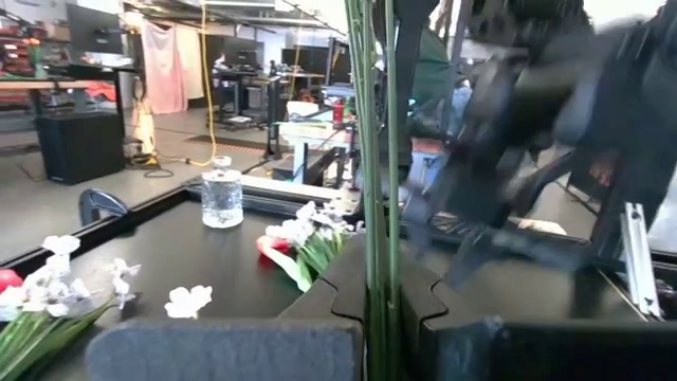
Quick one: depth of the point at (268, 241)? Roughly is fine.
about 47 cm
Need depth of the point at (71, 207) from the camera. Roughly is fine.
about 251 cm
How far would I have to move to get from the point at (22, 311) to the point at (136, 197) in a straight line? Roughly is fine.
about 285 cm
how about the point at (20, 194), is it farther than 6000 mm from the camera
no
